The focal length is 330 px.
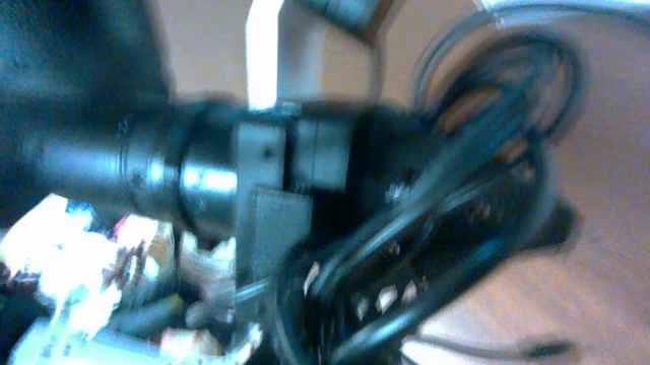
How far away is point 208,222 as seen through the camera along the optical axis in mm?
120

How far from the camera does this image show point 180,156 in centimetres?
11.9

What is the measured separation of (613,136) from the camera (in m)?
0.397

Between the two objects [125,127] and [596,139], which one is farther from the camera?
[596,139]

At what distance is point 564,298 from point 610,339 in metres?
0.048

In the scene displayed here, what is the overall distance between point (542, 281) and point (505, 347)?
82 mm

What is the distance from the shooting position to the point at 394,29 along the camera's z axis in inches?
30.30

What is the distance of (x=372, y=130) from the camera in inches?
4.00

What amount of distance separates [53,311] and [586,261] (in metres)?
0.545

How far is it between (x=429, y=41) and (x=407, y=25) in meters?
0.070

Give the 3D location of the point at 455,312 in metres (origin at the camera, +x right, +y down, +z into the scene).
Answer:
(0.163, 0.161, 0.402)

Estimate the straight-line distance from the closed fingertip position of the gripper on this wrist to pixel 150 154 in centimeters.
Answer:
8.2

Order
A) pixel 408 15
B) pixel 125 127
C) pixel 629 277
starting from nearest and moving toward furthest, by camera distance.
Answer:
pixel 125 127, pixel 629 277, pixel 408 15

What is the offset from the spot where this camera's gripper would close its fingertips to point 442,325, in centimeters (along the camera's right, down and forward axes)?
(14.7, 14.2, 30.7)

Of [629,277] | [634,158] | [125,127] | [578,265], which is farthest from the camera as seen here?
[634,158]

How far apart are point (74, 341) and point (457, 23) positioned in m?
0.926

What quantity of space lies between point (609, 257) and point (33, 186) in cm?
45.1

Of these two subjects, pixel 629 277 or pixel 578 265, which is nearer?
pixel 629 277

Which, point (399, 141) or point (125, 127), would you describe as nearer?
point (399, 141)

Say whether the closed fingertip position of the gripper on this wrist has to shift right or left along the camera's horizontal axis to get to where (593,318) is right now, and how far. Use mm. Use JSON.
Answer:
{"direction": "right", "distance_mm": 252}

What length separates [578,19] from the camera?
57.2cm

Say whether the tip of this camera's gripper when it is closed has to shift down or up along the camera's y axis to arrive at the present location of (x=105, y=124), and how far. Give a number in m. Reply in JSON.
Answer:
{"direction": "up", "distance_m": 0.057}

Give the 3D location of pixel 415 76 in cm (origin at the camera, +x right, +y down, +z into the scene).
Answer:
(23.6, -26.6, 82.9)

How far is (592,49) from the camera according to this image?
0.506 metres

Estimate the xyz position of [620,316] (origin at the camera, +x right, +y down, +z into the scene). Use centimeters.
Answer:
(26.5, 12.0, 29.1)

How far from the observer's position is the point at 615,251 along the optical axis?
32.2cm

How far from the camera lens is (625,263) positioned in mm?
311
